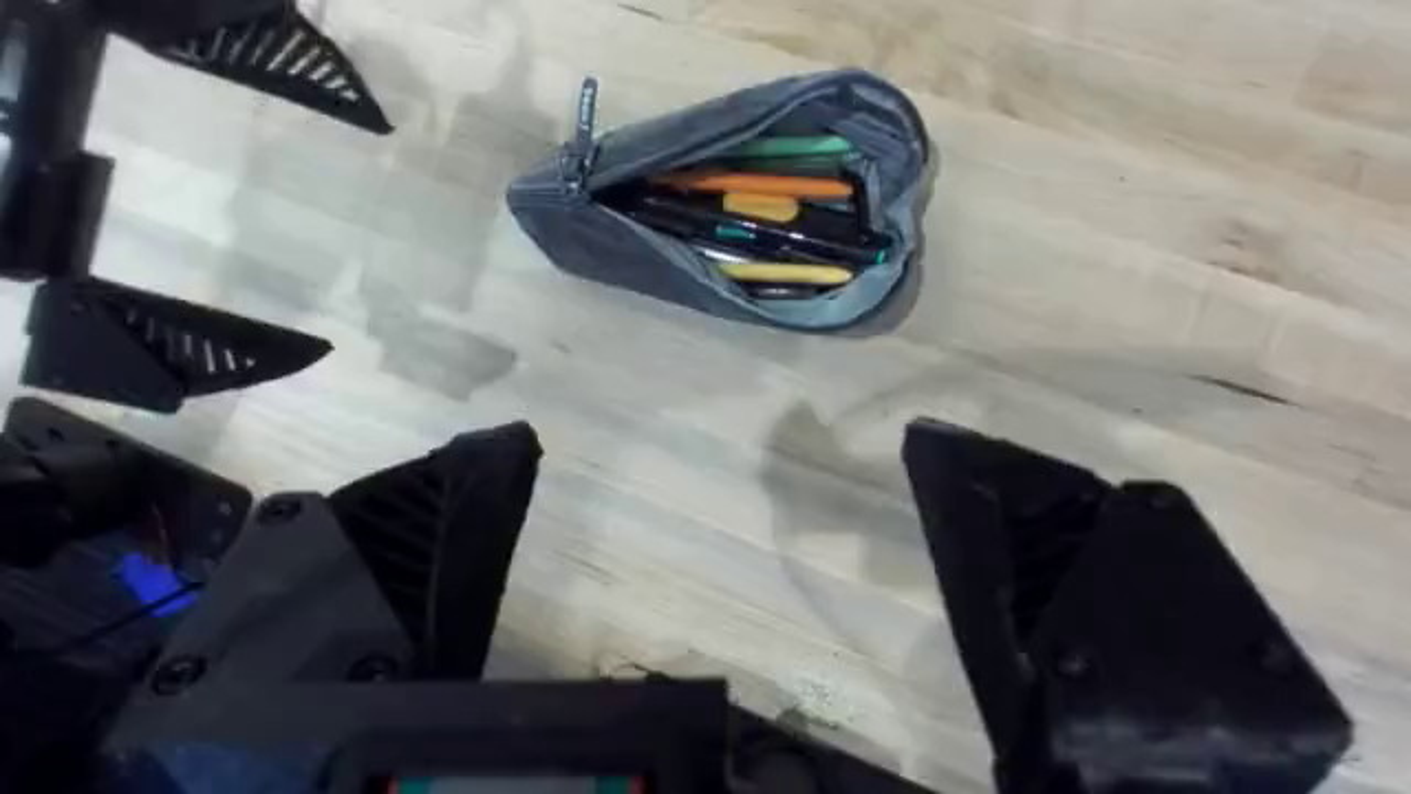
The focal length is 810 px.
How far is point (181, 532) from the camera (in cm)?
55.2
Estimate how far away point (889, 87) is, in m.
0.38
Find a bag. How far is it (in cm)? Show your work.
Pixel: (609, 250)
Opposite edges: (508, 199), (922, 199)
Span in the image = 922 - 508 = 414 px
Actual span: about 22.2 cm
Distance = focal length * actual span / span in the image = 810 * 22.2 / 414 = 43.4 cm
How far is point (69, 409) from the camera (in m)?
0.58
